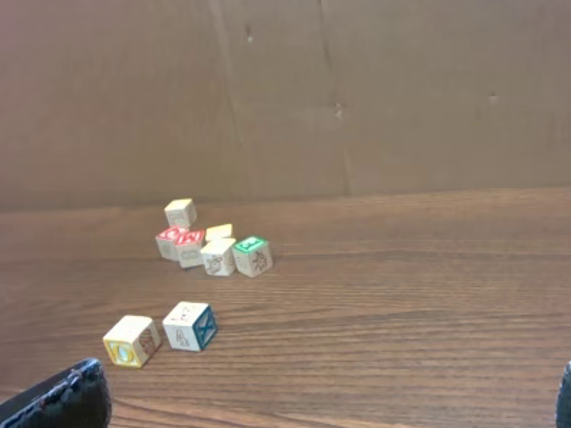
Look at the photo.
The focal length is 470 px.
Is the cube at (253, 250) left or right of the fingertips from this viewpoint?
Left

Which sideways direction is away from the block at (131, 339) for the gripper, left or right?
Right

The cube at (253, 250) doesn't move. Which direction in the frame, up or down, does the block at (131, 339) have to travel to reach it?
Up

